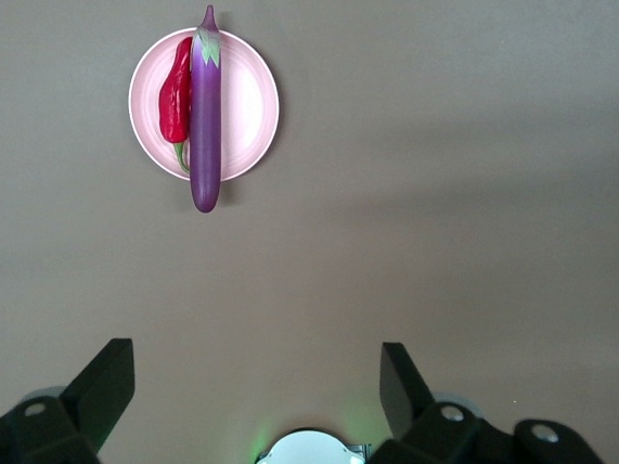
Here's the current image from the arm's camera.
1. Work out how far the gripper fingertips are from the red chili pepper at (x=173, y=101). I need it in inches.
17.1 inches
2. The eggplant at (x=205, y=114), left of the hand or right of it?
left
3. How far forward along the tool axis does the eggplant at (x=205, y=114) sit relative to the gripper's fingertips? I need it in inches.
14.4 inches
4. Per the end effector's camera, does it need to go up or down to point at the eggplant at (x=205, y=114)?
up
